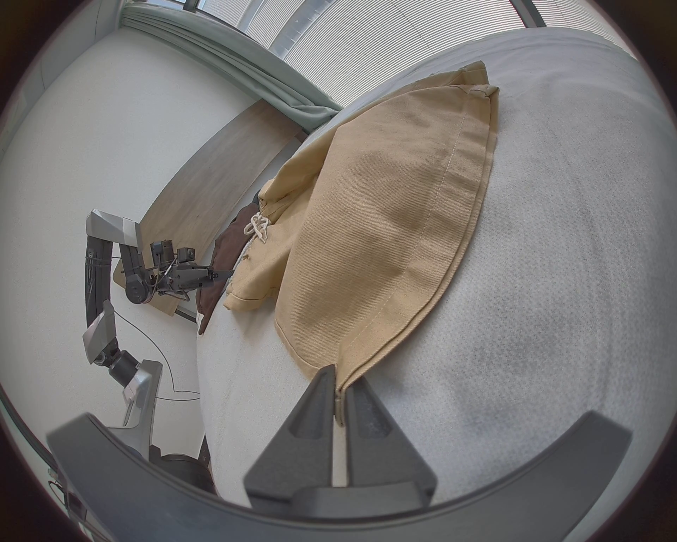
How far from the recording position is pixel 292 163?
0.25 m

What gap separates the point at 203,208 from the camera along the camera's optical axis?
819 millimetres

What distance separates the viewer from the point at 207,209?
2.728 ft

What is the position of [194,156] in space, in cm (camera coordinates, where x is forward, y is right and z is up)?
(76.3, -80.9, 65.7)

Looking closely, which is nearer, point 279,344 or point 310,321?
point 310,321

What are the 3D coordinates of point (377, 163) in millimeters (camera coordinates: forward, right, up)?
(116, 28, 77)

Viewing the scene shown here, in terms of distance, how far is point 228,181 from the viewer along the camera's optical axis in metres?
0.89

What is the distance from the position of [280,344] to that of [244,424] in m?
0.09

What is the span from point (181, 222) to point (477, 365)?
3.740ft

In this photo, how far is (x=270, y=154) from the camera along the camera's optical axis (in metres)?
1.04

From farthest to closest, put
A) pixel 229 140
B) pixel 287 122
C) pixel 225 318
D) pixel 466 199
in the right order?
1. pixel 287 122
2. pixel 229 140
3. pixel 225 318
4. pixel 466 199

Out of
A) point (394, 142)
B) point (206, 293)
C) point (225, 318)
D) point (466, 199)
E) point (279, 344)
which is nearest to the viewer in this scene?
point (466, 199)

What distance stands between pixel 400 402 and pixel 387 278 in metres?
0.07

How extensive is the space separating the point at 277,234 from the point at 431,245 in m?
0.28

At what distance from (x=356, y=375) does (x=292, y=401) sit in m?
0.05

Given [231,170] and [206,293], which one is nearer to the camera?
[206,293]

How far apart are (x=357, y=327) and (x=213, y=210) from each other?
107.2 cm

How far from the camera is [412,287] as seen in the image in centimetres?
10.1

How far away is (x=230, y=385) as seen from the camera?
0.17 m

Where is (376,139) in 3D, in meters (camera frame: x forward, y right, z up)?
(0.125, 0.031, 0.106)

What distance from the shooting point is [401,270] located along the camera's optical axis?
4.29 inches

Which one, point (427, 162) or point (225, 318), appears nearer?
point (427, 162)

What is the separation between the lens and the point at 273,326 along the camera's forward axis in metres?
0.16
